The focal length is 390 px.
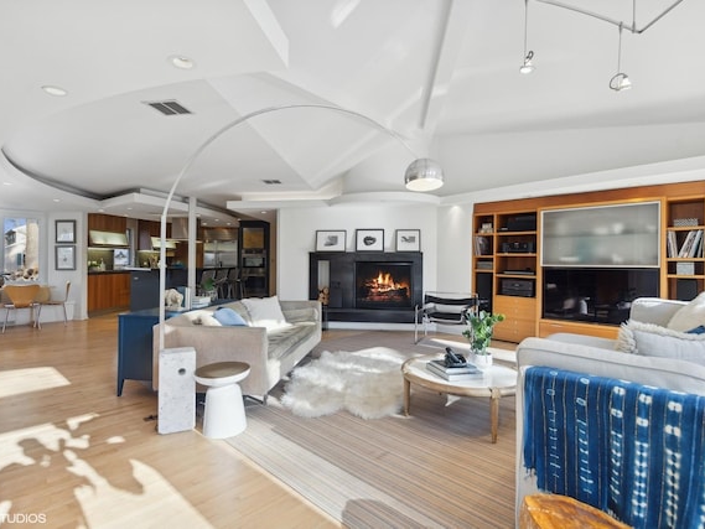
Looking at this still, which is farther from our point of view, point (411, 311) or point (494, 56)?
point (411, 311)

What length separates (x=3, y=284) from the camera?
7.03 meters

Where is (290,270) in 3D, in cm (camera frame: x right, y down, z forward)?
(-119, 12, 738)

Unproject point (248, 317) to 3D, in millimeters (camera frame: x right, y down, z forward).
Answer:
(-1244, 635, 4588)

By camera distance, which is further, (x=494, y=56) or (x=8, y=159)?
(x=8, y=159)

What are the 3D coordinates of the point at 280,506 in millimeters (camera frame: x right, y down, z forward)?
(-378, 1263, 2018)

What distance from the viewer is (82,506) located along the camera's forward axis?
1.97m

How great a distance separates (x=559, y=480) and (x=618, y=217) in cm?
480

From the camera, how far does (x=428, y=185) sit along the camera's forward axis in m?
2.97

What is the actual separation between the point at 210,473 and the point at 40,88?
254 cm

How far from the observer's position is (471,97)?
4.76 meters

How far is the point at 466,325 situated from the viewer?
6.19m

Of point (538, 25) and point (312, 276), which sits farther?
point (312, 276)

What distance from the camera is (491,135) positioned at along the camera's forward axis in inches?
244

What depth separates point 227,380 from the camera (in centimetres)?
279

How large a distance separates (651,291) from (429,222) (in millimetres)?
3276

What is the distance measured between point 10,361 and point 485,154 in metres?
7.20

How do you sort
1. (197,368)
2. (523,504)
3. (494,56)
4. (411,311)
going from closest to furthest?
1. (523,504)
2. (197,368)
3. (494,56)
4. (411,311)

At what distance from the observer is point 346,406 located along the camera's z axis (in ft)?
10.9

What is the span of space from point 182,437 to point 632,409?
2701 millimetres

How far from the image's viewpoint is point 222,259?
11.3 m

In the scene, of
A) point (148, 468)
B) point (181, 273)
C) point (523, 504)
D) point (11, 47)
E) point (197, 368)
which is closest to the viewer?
point (523, 504)

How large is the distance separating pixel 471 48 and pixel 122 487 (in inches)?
170
